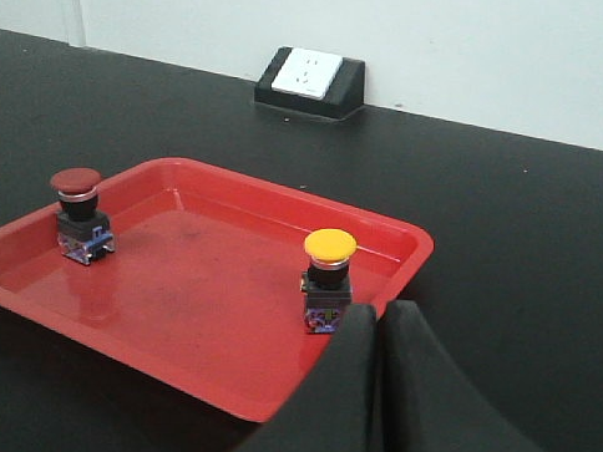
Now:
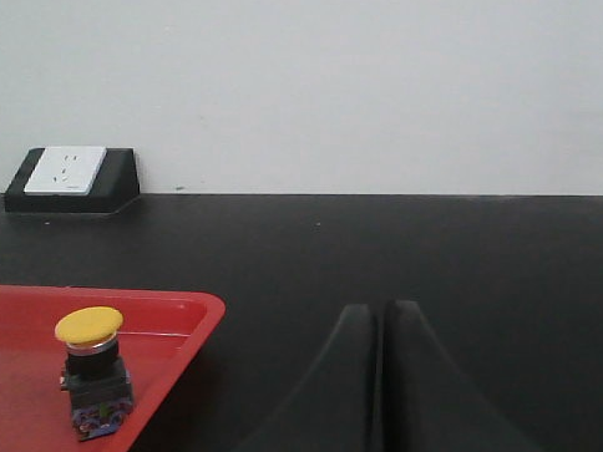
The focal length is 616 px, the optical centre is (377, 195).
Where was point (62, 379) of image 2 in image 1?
[303, 281]
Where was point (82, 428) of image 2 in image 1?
[311, 324]
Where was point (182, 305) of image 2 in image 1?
[398, 233]
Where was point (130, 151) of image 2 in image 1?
[362, 63]
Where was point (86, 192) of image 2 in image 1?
[321, 97]
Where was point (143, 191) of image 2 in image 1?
[367, 102]
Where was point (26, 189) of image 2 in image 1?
[273, 85]
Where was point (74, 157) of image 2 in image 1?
[315, 62]
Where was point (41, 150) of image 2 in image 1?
[289, 49]
